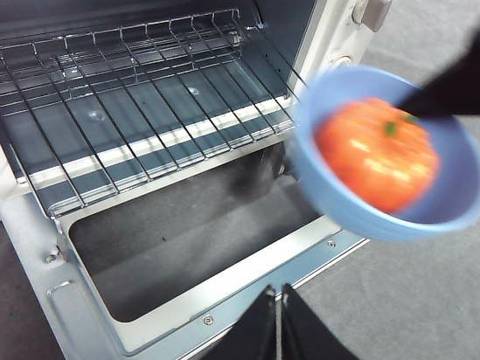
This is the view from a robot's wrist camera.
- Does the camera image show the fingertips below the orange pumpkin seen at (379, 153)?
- Yes.
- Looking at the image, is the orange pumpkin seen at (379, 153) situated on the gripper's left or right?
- Hmm, right.
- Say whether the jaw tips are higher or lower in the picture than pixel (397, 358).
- In the picture, the jaw tips appear higher than pixel (397, 358).
